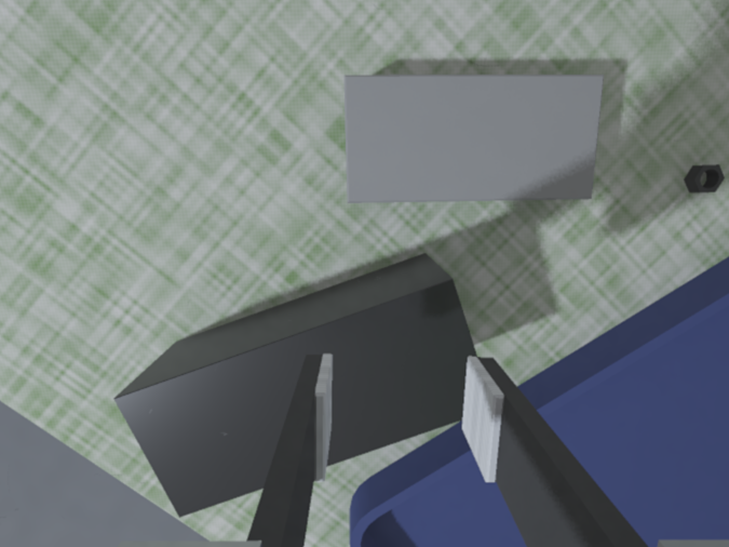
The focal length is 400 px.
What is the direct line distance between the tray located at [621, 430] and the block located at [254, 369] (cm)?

20

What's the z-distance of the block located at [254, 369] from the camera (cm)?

15

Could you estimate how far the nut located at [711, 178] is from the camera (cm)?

19

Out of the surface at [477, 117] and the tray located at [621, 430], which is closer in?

surface at [477, 117]

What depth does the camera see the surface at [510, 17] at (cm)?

17

